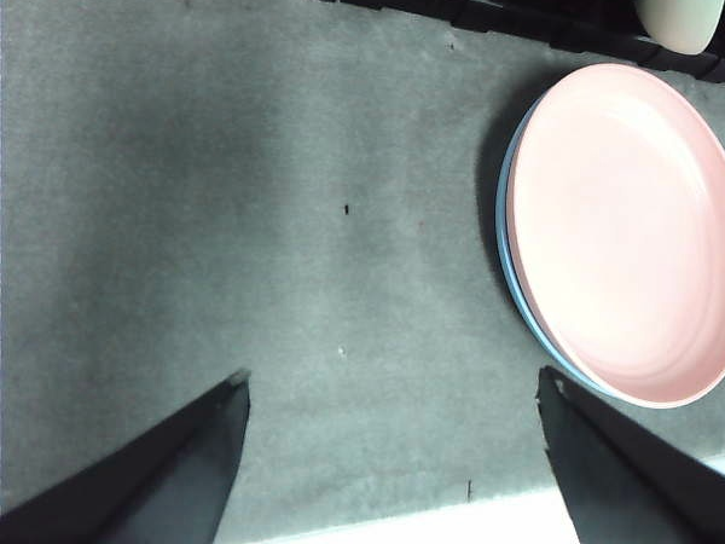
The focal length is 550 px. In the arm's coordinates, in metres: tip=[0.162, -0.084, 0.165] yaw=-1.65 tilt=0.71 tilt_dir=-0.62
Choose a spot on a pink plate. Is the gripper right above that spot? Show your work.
Pink plate: at (630, 235)
Where the gripper would land: (271, 387)
Error right in the image ≈ 0.221 m
Error up in the image ≈ 0.093 m
Image right, in the arm's axes = (cos(yaw), sin(yaw)) = (cos(-1.65), sin(-1.65)) = (-0.079, -0.997)
Image up, in the arm's axes = (-sin(yaw), cos(yaw)) = (0.997, -0.079)
Move = error right * image right + error up * image up = 0.221 * (-0.079, -0.997) + 0.093 * (0.997, -0.079) = (0.075, -0.228) m
New position = tip + move = (0.162, -0.084) + (0.075, -0.228) = (0.237, -0.312) m
Length of the move = sqrt(0.075^2 + (-0.228)^2) = 0.240 m
Lined up (within 0.02 m)? 0.240 >= 0.02, so no
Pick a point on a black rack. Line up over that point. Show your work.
Black rack: at (573, 6)
Where the gripper would land: (271, 387)
Error right in the image ≈ 0.168 m
Error up in the image ≈ 0.228 m
Image right, in the arm's axes = (cos(yaw), sin(yaw)) = (cos(-1.65), sin(-1.65)) = (-0.079, -0.997)
Image up, in the arm's axes = (-sin(yaw), cos(yaw)) = (0.997, -0.079)
Move = error right * image right + error up * image up = 0.168 * (-0.079, -0.997) + 0.228 * (0.997, -0.079) = (0.214, -0.186) m
New position = tip + move = (0.162, -0.084) + (0.214, -0.186) = (0.376, -0.270) m
Length of the move = sqrt(0.214^2 + (-0.186)^2) = 0.284 m
Lined up to begin with (within 0.02 m)? 0.284 >= 0.02, so no
